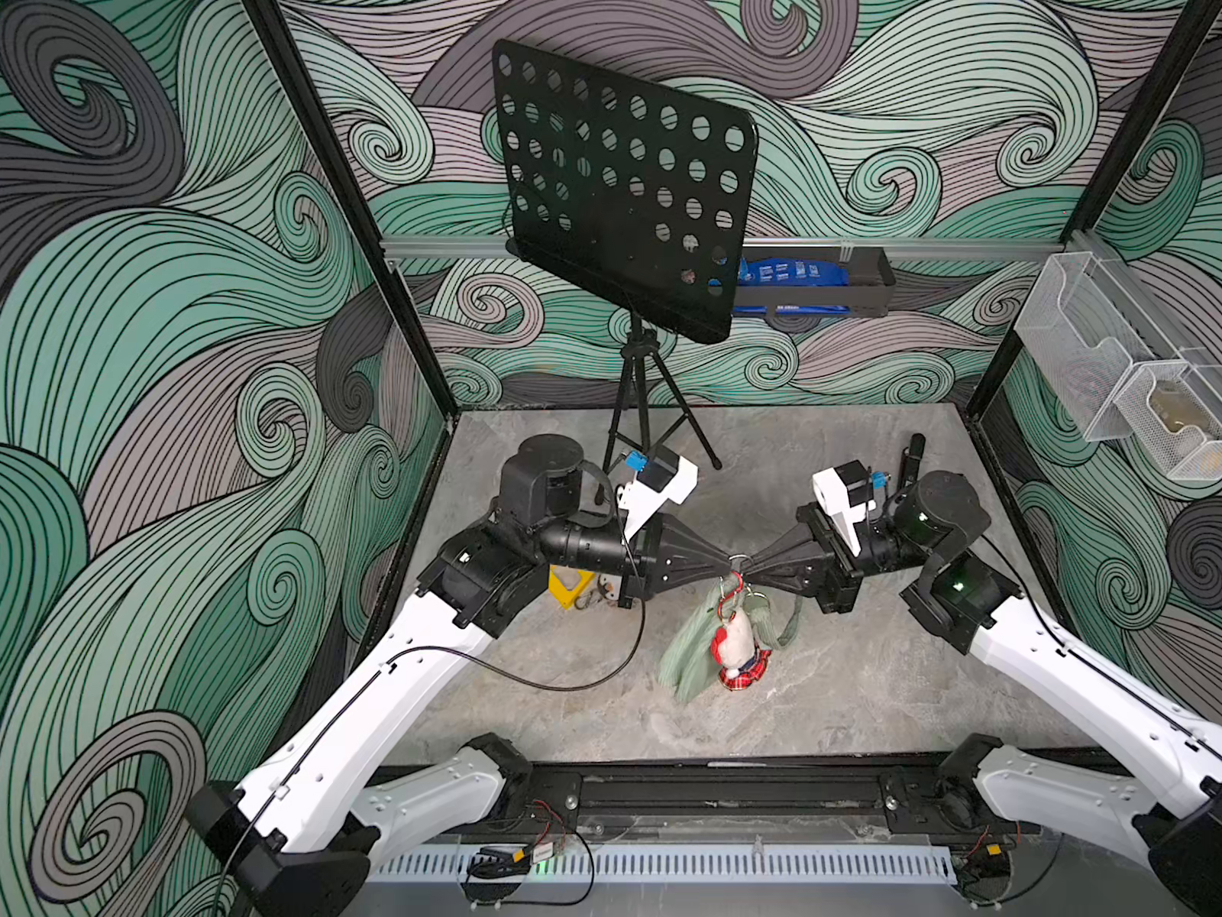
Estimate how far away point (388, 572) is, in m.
1.031
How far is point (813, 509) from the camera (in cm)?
57.7
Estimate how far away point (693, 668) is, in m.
0.558
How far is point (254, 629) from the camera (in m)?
0.717
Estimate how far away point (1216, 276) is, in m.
0.709
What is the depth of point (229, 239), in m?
0.679
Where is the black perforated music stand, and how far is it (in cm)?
(641, 194), 68.3 cm
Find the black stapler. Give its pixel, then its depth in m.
(913, 455), 1.104 m
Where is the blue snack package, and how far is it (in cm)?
(768, 271), 94.4 cm
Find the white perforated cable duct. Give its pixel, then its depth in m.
(907, 862), 0.709 m
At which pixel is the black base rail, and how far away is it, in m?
(833, 798), 0.759 m
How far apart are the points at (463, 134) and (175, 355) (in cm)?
49.8
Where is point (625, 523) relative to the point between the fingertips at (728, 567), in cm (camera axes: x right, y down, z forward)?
-9.7, -4.6, -2.5
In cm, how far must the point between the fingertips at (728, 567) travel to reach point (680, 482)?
11.4
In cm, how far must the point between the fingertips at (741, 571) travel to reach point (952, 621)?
20.3
